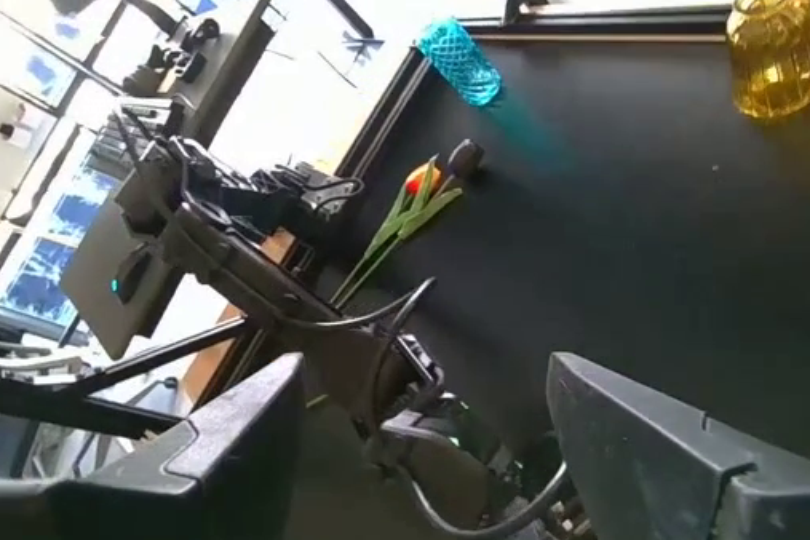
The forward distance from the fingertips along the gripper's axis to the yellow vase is 328mm.
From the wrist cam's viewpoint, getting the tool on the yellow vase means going up.
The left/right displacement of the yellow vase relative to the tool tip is 275mm right.
